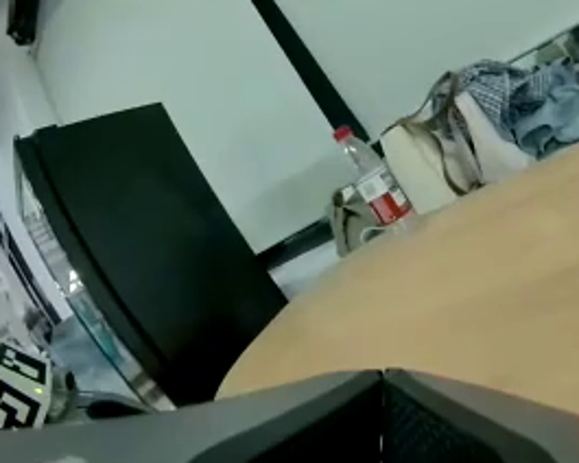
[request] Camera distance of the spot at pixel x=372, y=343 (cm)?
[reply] Roughly 33.2cm
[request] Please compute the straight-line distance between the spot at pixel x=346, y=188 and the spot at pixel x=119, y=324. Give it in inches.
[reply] Roughly 27.0in
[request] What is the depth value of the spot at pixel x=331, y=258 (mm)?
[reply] Roughly 1097mm
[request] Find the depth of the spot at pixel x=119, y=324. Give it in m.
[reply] Roughly 0.666m
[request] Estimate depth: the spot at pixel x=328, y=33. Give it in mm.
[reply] Roughly 962mm
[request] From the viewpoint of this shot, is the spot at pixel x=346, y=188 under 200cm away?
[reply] Yes
